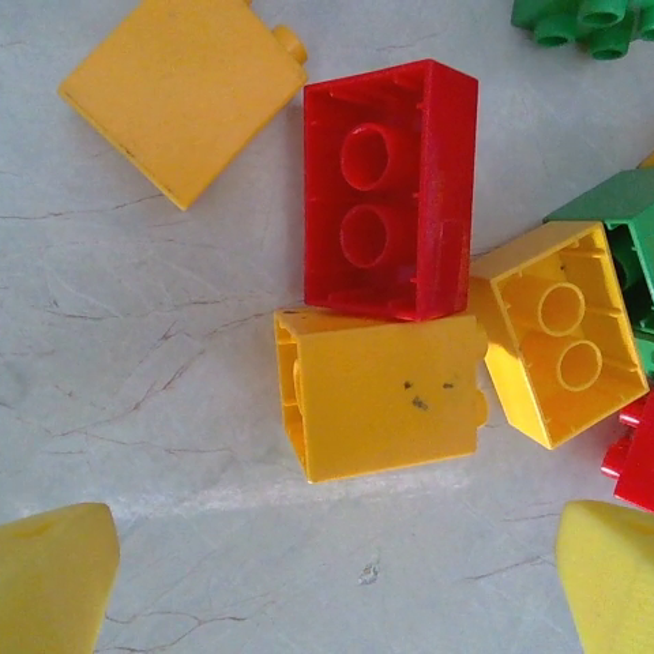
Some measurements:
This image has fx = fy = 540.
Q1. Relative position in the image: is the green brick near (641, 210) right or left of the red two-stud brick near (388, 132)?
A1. Right

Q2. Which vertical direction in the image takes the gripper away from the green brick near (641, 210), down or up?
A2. Down

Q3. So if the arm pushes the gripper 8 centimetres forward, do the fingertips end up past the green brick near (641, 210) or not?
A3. Yes

